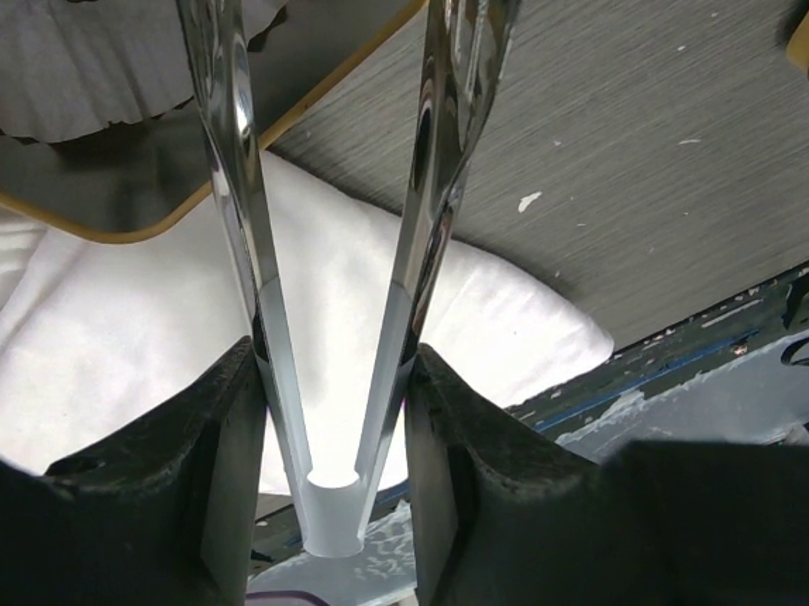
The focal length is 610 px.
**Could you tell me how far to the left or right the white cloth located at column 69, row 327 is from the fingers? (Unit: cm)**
7.3 cm left

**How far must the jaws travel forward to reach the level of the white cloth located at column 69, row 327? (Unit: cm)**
approximately 1.4 cm

